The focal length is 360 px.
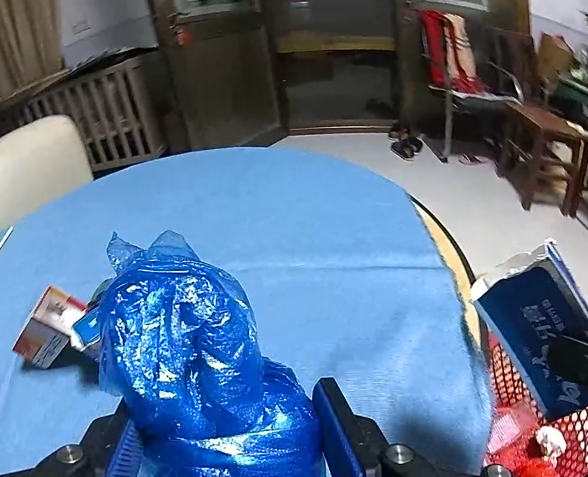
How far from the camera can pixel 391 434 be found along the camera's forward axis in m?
0.23

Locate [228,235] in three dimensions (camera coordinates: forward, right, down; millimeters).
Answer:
(470, -86, -4)

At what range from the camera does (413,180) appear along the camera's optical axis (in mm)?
1928

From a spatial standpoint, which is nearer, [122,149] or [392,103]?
[122,149]

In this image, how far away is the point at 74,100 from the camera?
5.867 ft

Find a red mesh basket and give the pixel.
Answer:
(580, 453)

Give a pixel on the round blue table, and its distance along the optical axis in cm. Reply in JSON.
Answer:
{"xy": [289, 221], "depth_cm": 48.7}

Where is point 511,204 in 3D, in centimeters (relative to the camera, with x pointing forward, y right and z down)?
(169.1, 119.2, -22.9)

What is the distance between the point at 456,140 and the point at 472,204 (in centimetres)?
94.7

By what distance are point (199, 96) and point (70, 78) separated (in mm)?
821

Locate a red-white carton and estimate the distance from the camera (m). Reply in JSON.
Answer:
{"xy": [46, 328], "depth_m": 0.265}

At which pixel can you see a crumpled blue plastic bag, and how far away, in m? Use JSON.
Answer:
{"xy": [207, 384], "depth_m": 0.089}

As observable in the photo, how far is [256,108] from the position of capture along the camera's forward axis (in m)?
2.31

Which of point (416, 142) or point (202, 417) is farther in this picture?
point (416, 142)

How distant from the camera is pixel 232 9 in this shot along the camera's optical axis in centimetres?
187.8

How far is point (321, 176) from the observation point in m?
0.60

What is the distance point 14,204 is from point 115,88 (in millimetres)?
1415

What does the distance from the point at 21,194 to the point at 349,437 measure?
36.23 inches

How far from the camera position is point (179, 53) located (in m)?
1.64

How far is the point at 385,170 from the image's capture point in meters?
2.04
